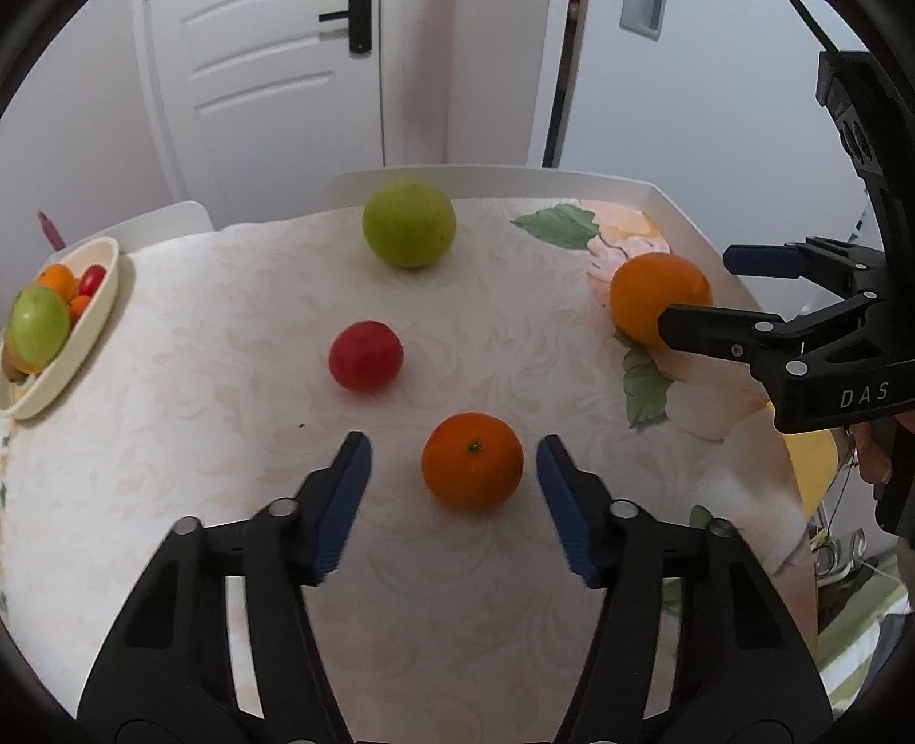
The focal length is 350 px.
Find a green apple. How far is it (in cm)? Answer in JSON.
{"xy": [408, 220], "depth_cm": 17.7}
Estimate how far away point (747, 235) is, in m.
0.381
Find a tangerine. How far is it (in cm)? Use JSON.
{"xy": [472, 455], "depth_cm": 10.8}
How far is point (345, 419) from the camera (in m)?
0.146
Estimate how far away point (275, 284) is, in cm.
19.6
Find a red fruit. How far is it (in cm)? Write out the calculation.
Pixel: (366, 355)
Edge pixels: (339, 384), (392, 331)
Size in the image = √((392 − 339)² + (384 − 331)²) = 75 px
Real size ≈ 3.2 cm
Distance from the camera = focal length × real size / size in the image = 350 × 3.2 / 75 = 14.9 cm
